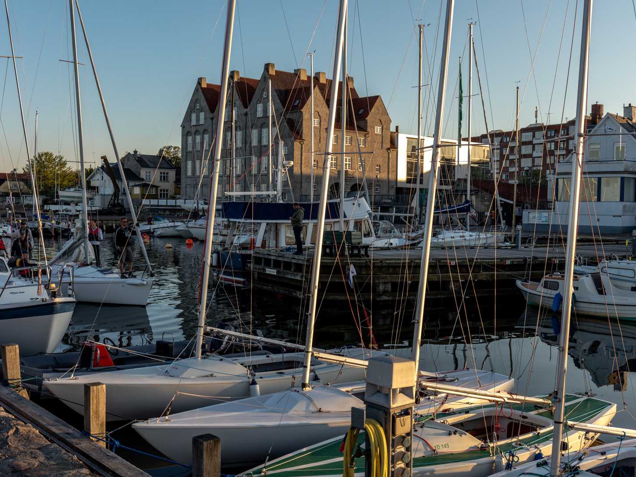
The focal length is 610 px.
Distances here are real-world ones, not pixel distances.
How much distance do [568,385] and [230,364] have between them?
8.62m

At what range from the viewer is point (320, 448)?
814cm

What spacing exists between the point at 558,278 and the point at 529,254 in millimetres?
6688

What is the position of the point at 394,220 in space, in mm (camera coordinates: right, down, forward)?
(7030, -1654, 56524)

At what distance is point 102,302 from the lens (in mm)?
21619

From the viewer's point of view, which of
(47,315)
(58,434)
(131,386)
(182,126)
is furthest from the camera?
(182,126)

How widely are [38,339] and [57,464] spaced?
831 centimetres

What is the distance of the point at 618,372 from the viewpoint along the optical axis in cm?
1598

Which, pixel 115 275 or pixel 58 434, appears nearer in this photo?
pixel 58 434

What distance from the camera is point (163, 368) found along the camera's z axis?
10.9m

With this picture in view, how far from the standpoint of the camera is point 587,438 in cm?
907

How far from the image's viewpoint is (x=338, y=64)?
10.5 m

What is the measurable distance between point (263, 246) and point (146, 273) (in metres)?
5.71

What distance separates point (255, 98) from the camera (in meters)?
68.2

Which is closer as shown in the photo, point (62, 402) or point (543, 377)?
point (62, 402)

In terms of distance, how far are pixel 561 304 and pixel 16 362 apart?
1845 centimetres

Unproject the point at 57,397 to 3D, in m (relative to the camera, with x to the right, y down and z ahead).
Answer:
(-4.27, 2.60, 9.93)

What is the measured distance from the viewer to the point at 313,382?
11.6 metres

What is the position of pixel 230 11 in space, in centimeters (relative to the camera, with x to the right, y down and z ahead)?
(-160, -416, 1116)

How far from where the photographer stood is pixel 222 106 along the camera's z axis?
37.1ft

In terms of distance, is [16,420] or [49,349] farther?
[49,349]

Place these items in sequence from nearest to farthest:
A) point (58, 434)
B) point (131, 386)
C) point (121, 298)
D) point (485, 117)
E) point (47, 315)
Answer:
1. point (58, 434)
2. point (131, 386)
3. point (47, 315)
4. point (121, 298)
5. point (485, 117)

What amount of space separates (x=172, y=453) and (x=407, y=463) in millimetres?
4221
